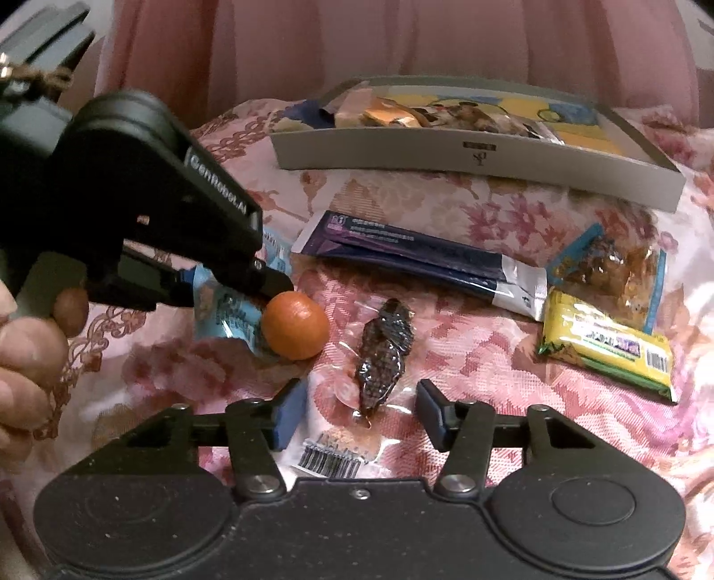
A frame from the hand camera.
Question: Is the spot at pixel (288, 30) set back farther from the camera than the spot at pixel (340, 182)?
Answer: Yep

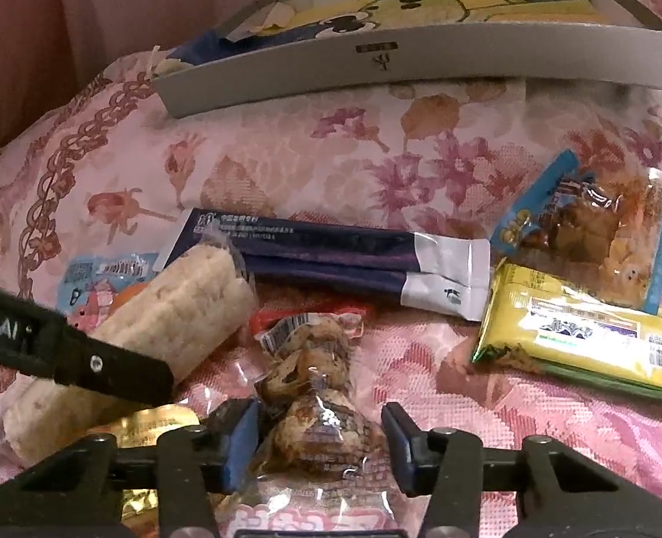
Question: Is the spot at pixel (345, 462) set back farther from the camera than the spot at pixel (437, 263)?
Answer: Nope

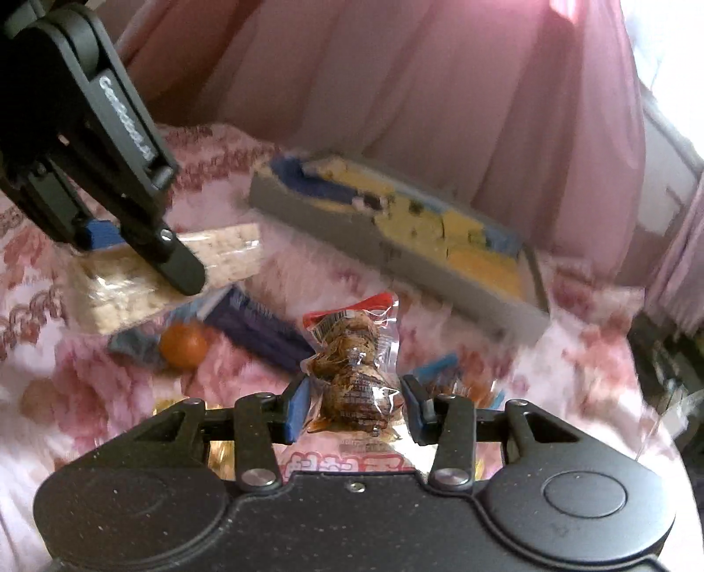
Question: Is the spot at pixel (620, 247) set back farther from the camera than the spot at pixel (414, 159)?
Answer: Nope

